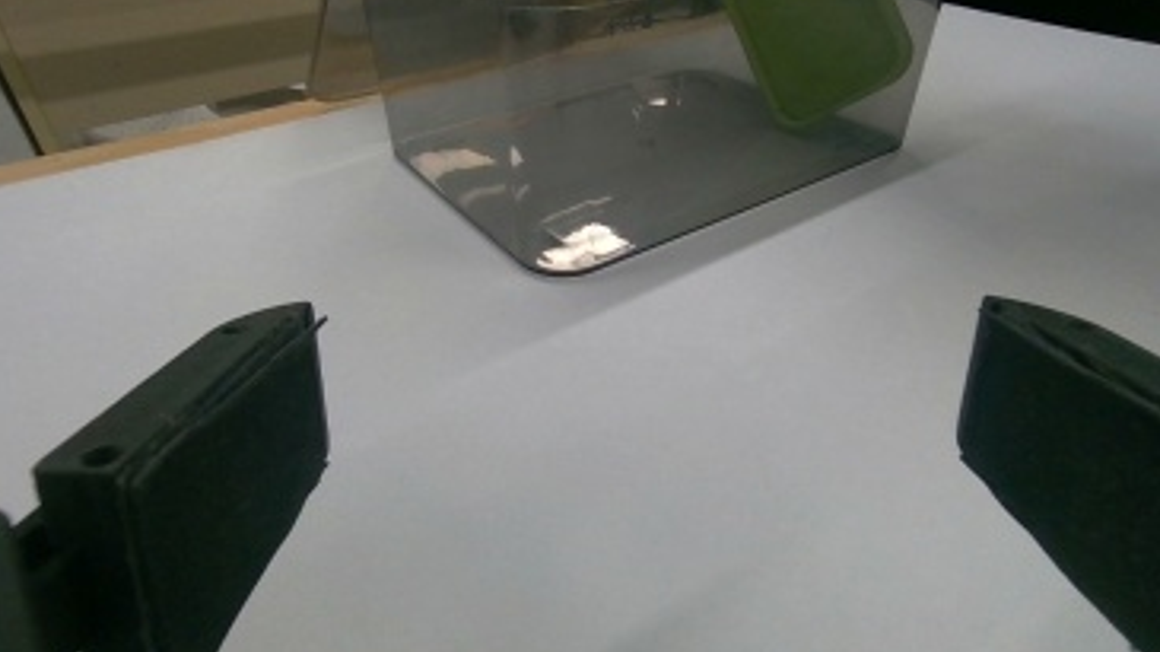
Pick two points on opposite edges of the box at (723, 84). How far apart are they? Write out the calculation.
Actual size ≈ 25.7 cm
Edge pixels: (385, 109), (921, 70)
Apparent size = √((921 − 385)² + (109 − 70)²) = 537 px
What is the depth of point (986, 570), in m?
0.161
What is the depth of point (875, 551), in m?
0.165
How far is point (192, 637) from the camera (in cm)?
6.3
